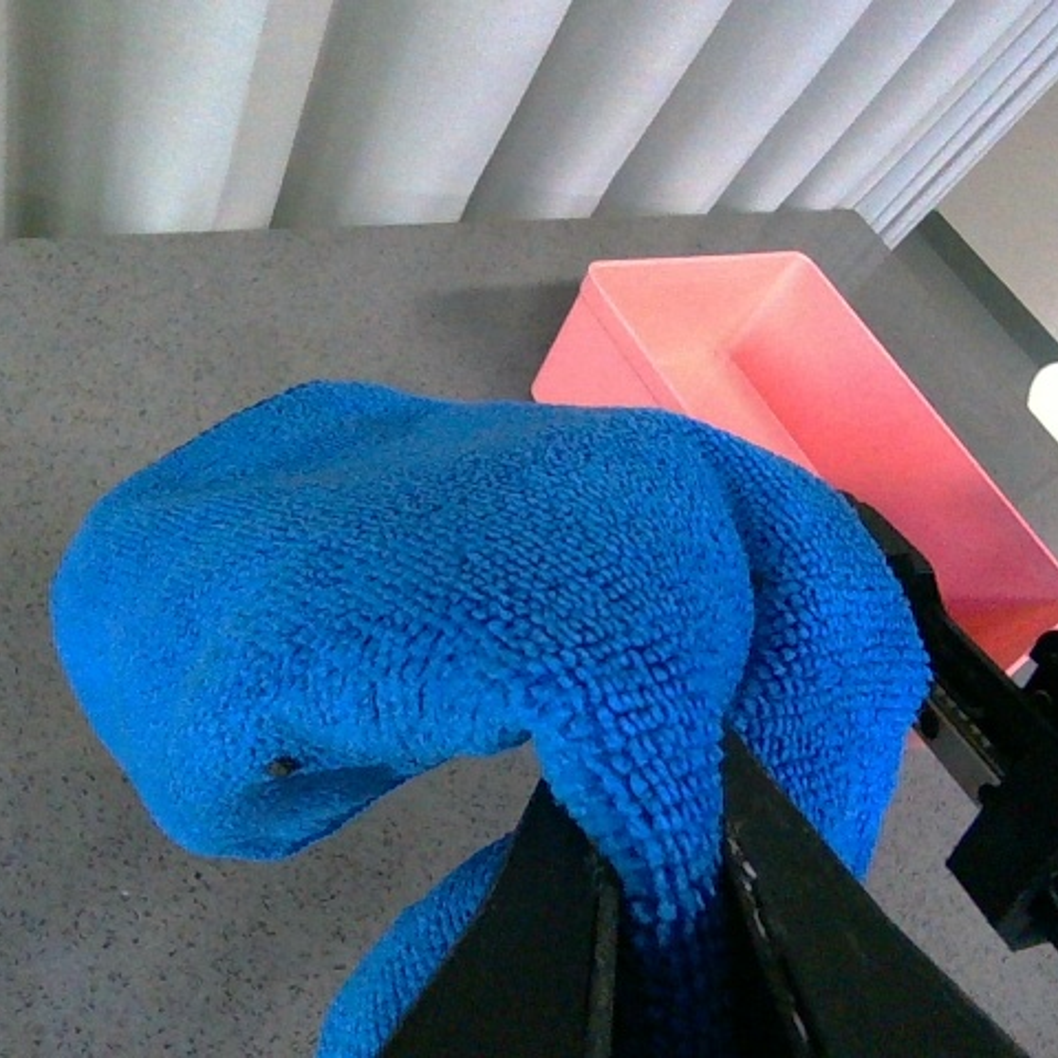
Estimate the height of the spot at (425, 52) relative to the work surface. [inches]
5
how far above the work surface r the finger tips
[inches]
11
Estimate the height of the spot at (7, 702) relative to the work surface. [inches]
0
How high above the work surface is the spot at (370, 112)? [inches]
3
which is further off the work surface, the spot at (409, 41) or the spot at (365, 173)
spot at (409, 41)
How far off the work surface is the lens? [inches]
14
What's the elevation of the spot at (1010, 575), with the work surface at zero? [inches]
3
